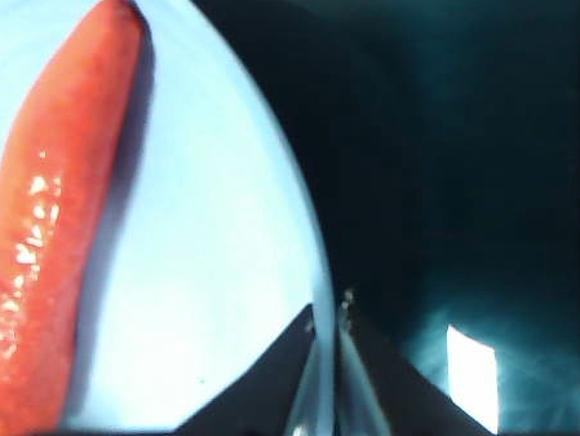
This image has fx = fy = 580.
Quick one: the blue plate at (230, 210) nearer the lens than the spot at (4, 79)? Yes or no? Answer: Yes
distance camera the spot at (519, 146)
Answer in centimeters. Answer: 13.7
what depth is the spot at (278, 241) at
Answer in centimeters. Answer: 14.9
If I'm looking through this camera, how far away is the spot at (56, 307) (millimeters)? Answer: 172
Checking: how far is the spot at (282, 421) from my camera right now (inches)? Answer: 3.3
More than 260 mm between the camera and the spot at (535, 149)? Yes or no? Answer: No
